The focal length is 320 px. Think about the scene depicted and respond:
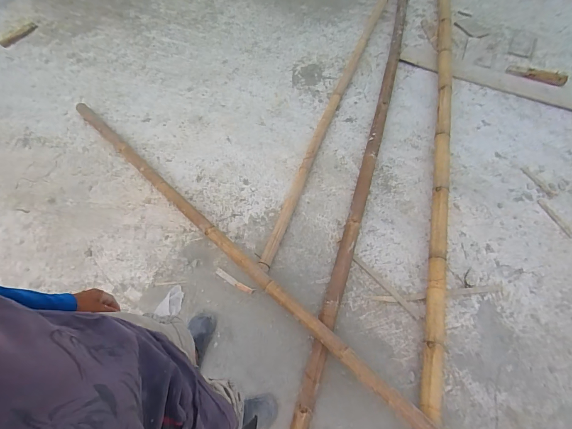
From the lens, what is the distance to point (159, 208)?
5.273 feet

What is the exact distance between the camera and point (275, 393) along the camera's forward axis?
115.9 cm

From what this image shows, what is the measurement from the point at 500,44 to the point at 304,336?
2307mm

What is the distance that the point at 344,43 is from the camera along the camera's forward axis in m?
2.204

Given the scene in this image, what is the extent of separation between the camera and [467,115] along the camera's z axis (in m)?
1.851

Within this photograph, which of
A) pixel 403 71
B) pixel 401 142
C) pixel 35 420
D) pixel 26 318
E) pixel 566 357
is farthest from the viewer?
pixel 403 71

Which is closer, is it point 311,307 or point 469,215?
point 311,307

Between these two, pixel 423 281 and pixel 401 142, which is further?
pixel 401 142

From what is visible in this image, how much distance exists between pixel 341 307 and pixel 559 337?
0.853 meters

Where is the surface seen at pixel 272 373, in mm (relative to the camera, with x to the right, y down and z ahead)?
(-52, 598, 1199)

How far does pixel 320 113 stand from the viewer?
1871 mm

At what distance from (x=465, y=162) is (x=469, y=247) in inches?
19.08

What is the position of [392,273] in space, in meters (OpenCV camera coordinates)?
(0.472, 0.259, 1.407)

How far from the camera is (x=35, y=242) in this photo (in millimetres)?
1528

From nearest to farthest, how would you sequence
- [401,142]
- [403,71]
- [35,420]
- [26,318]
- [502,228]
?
1. [35,420]
2. [26,318]
3. [502,228]
4. [401,142]
5. [403,71]

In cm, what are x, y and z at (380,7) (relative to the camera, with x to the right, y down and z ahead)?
(69.2, -152.5, 234.7)

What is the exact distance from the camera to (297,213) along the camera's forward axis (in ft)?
5.173

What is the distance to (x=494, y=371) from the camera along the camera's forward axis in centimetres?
119.3

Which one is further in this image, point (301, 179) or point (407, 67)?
point (407, 67)

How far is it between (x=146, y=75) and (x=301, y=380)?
2.059 m

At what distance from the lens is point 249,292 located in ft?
4.489

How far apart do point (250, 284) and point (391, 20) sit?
2.181m

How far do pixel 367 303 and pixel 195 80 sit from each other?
1707mm
